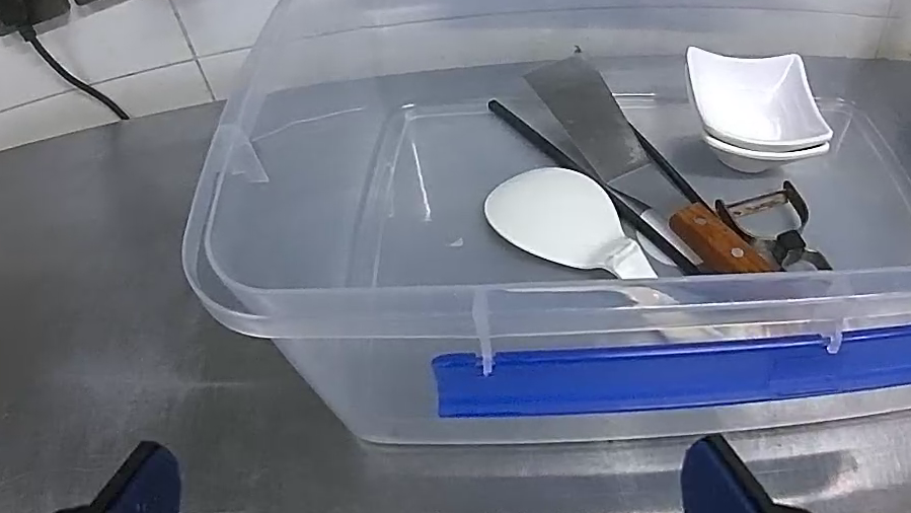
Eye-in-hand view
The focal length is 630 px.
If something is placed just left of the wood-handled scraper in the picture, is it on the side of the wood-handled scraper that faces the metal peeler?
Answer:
no
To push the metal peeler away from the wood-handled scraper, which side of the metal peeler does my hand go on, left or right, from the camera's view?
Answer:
left
